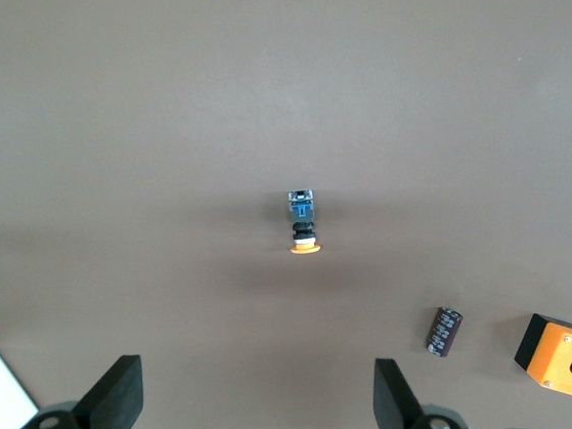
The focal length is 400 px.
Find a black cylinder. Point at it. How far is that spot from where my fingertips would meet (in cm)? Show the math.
Where the fingertips would meet: pixel (261, 368), depth ≈ 16.4 cm
Black cylinder: pixel (444, 330), depth ≈ 53.3 cm
Forward = object depth - fingertip depth = 53.3 - 16.4 = 36.9 cm
Right of the fingertips ≈ 22.2 cm
Down from the fingertips ≈ 8.4 cm
Straight-line distance = √(forward² + right² + down²) = √(36.9² + 22.2² + 8.4²) = 43.9 cm
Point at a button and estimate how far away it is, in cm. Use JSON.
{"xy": [304, 222], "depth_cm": 50.7}
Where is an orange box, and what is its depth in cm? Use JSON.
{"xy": [563, 355], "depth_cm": 49.7}
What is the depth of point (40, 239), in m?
0.55
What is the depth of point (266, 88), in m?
0.50
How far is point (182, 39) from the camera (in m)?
0.49
